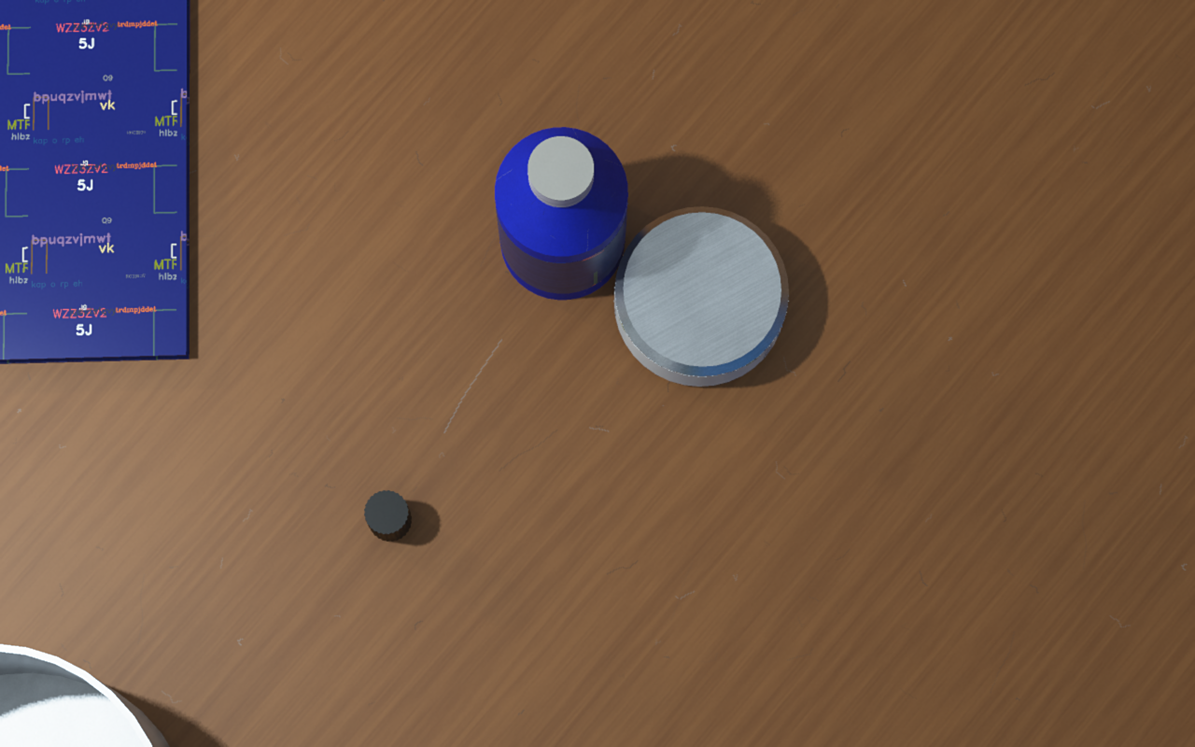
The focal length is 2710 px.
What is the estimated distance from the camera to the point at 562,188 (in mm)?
1228

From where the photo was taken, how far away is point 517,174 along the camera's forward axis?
1255mm

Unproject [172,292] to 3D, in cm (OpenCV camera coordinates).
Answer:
(-21.0, -4.0, 134.3)

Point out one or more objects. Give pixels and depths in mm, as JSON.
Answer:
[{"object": "cap", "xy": [387, 515], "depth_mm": 1306}]

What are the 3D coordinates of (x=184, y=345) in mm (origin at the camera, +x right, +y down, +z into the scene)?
(-204, -14, 1338)

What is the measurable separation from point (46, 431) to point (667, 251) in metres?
0.320

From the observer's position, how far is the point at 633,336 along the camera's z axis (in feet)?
4.328

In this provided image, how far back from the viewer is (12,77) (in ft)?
4.475

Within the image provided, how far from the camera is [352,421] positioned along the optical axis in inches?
52.89

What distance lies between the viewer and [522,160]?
1.258 metres

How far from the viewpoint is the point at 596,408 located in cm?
134.5

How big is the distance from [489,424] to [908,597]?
0.223 m

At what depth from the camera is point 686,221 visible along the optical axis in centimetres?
132.8

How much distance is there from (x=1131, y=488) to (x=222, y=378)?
1.485 ft

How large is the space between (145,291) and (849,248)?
351 millimetres
